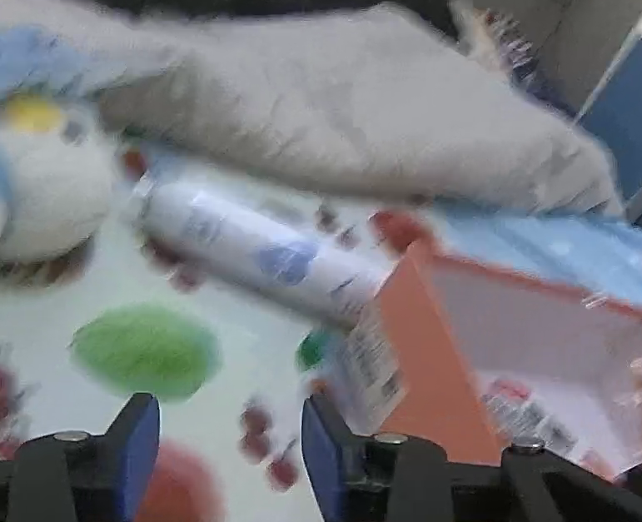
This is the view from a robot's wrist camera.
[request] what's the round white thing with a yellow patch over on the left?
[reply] it looks like a plush toy.
[request] Range to pixel (634, 339)?
[reply] 61.1 cm
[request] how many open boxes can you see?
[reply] there's one open box.
[request] what is distance of the orange box at (434, 341) to the camera
[reply] 41.0 cm
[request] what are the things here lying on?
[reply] they're on a pale sheet printed with fruit.
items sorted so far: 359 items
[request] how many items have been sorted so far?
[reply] 359 items have been sorted so far.
[request] What is the distance between the camera and pixel (340, 479)?
[reply] 10.3 cm
[request] Kindly provide the distance between pixel (52, 2) and the fruit-print sheet at (142, 341).
[reply] 40.4 cm
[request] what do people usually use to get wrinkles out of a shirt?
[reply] an iron
